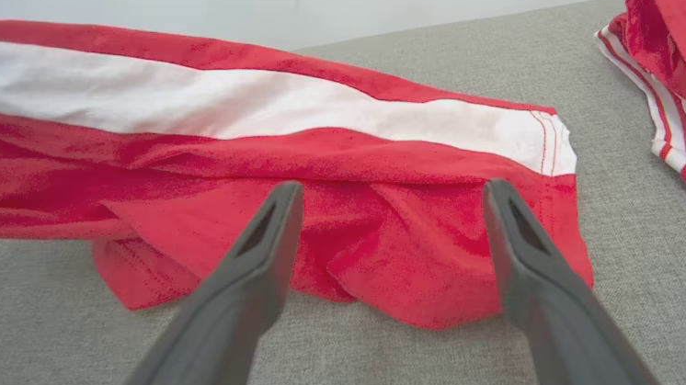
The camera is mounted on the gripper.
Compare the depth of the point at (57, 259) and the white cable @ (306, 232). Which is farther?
no white cable visible
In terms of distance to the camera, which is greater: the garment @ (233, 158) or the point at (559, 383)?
the garment @ (233, 158)
